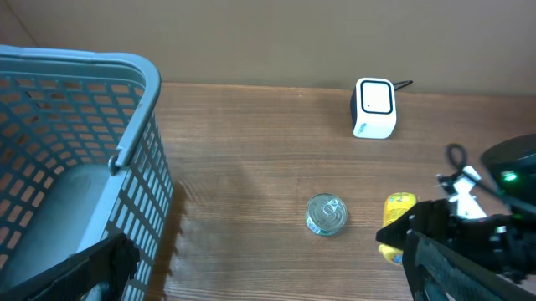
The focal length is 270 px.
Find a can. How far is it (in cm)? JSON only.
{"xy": [327, 214], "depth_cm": 50.1}
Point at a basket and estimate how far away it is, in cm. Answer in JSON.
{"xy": [86, 183], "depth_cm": 52.6}
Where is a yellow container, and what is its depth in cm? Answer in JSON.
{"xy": [400, 201], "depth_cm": 37.8}
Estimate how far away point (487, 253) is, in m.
0.267
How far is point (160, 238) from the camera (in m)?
0.458
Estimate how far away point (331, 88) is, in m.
0.755
